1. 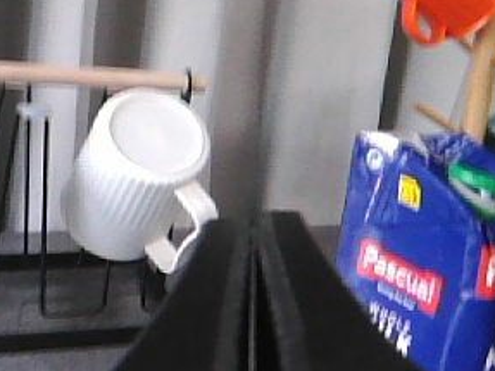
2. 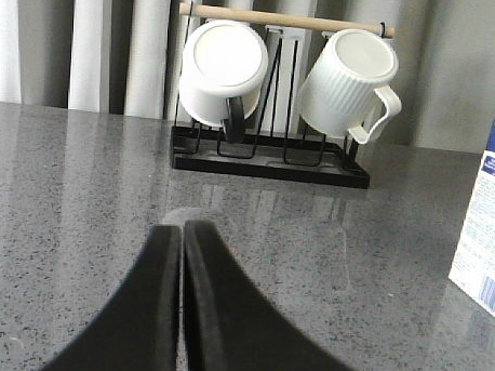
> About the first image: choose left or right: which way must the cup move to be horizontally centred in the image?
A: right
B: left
A
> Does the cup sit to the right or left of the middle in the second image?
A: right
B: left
A
